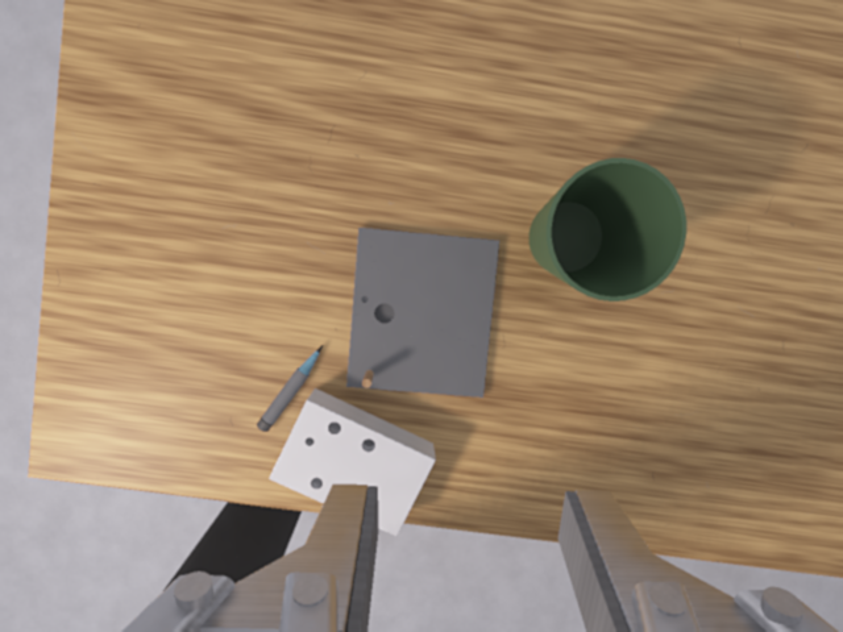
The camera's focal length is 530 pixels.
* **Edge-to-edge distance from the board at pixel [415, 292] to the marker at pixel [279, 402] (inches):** 0.8 in
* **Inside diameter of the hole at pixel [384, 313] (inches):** 0.6 in
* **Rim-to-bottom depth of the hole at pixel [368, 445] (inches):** 0.5 in
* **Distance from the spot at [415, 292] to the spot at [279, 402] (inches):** 5.5 in
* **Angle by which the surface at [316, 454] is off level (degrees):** 0°
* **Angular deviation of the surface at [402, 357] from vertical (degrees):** 90°
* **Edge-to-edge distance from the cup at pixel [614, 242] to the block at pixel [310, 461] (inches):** 6.6 in
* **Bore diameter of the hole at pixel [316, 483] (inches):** 0.4 in
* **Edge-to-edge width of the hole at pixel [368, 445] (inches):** 0.4 in
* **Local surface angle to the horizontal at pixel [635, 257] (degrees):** 82°
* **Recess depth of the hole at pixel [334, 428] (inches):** 0.5 in
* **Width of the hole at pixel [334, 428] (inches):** 0.4 in
